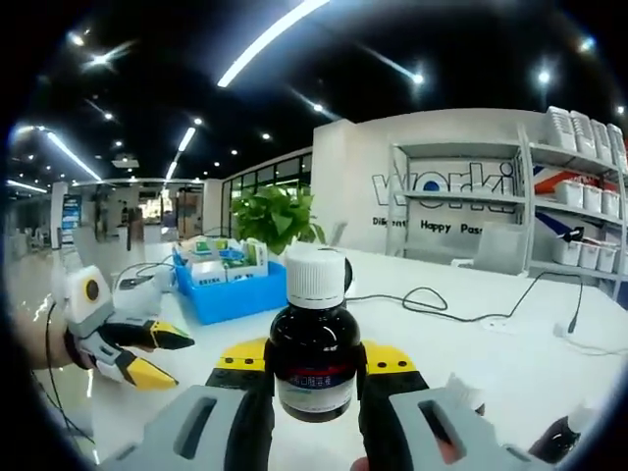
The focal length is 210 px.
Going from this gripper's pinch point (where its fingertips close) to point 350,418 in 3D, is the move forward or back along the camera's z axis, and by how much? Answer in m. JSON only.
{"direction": "forward", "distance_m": 0.024}

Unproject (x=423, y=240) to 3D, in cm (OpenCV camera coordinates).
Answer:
(126.7, -2.0, 240.3)

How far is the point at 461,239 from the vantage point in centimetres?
208.0

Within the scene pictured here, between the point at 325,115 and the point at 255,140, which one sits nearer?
the point at 325,115

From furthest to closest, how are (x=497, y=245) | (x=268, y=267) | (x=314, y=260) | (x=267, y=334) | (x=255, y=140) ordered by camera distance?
(x=255, y=140), (x=497, y=245), (x=268, y=267), (x=267, y=334), (x=314, y=260)

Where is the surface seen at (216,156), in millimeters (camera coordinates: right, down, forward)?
(-2973, -2404, 4896)

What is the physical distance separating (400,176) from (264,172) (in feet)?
12.786

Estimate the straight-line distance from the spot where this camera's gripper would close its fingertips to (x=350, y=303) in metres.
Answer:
0.355

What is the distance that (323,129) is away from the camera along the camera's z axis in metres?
3.099

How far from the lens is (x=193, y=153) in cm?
444.0

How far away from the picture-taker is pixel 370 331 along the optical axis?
339 mm

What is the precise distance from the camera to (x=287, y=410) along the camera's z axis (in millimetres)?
90

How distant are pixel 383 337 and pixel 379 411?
0.299m

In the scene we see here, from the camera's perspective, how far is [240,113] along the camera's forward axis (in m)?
3.020

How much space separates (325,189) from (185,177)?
18.207ft

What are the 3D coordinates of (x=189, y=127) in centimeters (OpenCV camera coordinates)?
(-251.5, -218.6, 287.8)

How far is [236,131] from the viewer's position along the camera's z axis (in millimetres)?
3738

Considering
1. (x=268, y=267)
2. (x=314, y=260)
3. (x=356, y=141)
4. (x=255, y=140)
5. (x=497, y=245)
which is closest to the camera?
(x=314, y=260)

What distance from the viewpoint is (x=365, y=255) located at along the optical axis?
1.104m

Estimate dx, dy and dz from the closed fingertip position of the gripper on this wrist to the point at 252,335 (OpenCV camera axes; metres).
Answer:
(-0.128, 0.099, 0.180)

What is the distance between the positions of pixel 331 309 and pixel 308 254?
0.027 m

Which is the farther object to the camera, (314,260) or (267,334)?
(267,334)

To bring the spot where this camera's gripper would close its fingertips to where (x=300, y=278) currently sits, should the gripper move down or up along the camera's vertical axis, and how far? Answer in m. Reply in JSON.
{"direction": "up", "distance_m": 0.040}

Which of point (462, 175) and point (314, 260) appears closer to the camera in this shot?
point (314, 260)

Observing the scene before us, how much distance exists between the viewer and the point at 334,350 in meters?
0.083

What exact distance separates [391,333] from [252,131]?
4613 millimetres

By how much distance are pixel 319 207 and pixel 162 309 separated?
3.011 m
